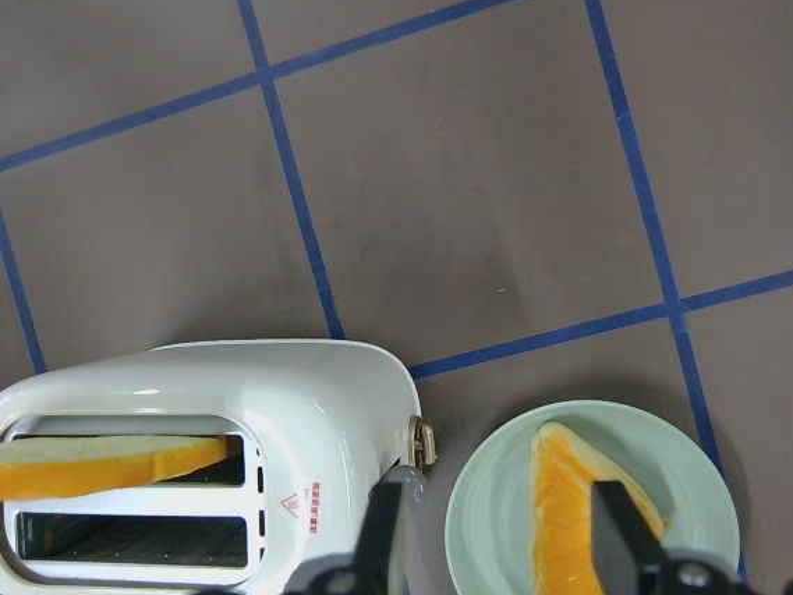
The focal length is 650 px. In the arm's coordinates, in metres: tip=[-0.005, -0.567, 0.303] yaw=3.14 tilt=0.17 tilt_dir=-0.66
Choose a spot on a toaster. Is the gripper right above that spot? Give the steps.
Toaster: at (317, 415)
Spot straight below the gripper: (524, 358)
Gap right in the picture ≈ -0.098 m
Gap up in the picture ≈ -0.007 m
Picture right, in the arm's axes = (cos(yaw), sin(yaw)) = (cos(3.14), sin(3.14)) = (-1.000, 0.002)
Picture up, in the arm's axes = (-sin(yaw), cos(yaw)) = (-0.002, -1.000)
Move = gap right · picture right + gap up · picture up = -0.098 · (-1.000, 0.002) + (-0.007) · (-0.002, -1.000) = (0.098, 0.007) m
Target = tip + move = (-0.005, -0.567) + (0.098, 0.007) = (0.093, -0.560) m
Distance to move = √(0.098² + 0.007²) = 0.098 m
Lined up (within 0.02 m)? 0.098 ≥ 0.02, so no
